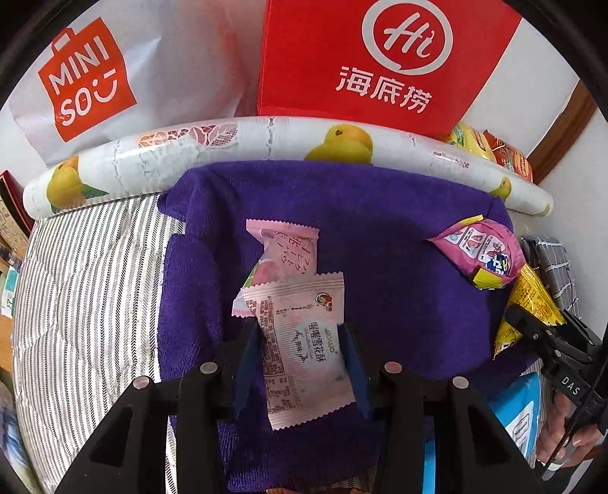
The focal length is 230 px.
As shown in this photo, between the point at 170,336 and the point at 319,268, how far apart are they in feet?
0.356

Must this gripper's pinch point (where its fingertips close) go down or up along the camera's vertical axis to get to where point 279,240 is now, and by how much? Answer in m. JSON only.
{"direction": "up", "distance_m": 0.049}

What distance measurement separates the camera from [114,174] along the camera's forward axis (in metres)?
0.130

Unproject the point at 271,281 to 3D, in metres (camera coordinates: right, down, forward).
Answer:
(-0.016, 0.010, 0.128)

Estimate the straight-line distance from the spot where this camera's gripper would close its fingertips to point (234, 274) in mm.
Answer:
53

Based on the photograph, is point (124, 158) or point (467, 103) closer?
point (124, 158)

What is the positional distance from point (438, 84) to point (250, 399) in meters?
0.297

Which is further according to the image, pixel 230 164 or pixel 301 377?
pixel 230 164

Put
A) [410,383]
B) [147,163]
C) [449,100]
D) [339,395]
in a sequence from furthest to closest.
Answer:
[449,100] > [147,163] > [339,395] > [410,383]

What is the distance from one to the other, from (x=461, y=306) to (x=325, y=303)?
145 millimetres

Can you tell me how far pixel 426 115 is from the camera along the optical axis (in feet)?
0.589

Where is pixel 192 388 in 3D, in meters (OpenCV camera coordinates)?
(-0.035, 0.040, 0.061)

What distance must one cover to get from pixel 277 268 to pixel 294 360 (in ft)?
0.172

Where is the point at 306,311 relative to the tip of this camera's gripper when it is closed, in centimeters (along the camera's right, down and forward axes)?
(0.3, -1.0, -1.0)

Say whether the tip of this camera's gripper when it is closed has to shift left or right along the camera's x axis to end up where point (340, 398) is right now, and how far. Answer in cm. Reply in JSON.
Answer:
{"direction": "right", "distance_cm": 2.2}

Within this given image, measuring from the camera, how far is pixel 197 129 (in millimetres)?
134

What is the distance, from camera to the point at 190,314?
4.29 inches

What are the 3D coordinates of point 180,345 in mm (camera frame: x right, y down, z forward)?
(-60, 41, 101)

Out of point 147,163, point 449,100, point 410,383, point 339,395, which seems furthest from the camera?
point 449,100

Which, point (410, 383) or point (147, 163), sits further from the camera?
point (147, 163)

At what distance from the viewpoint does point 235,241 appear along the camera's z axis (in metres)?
0.157

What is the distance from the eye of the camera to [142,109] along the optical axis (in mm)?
115

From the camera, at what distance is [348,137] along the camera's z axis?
0.155 meters

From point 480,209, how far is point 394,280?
0.540 feet

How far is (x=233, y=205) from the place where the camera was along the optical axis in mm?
159

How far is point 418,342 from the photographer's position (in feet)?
0.511

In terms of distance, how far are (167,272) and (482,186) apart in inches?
12.62
